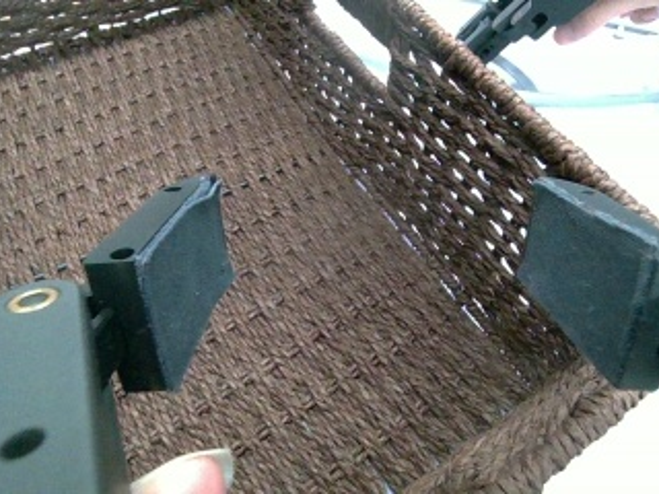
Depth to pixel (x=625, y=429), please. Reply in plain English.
In camera coordinates, pixel (x=625, y=429) has a depth of 20.6 centimeters.
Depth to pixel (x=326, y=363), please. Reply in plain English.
In camera coordinates, pixel (x=326, y=363) has a depth of 21.9 centimeters.
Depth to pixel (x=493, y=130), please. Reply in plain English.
In camera coordinates, pixel (x=493, y=130) has a depth of 16.1 centimeters.
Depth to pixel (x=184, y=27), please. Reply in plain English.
In camera coordinates, pixel (x=184, y=27) has a depth of 34.8 centimeters.
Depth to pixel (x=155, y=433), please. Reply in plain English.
In camera coordinates, pixel (x=155, y=433) has a depth of 20.1 centimeters.
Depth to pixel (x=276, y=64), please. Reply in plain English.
In camera coordinates, pixel (x=276, y=64) has a depth of 32.1 centimeters.
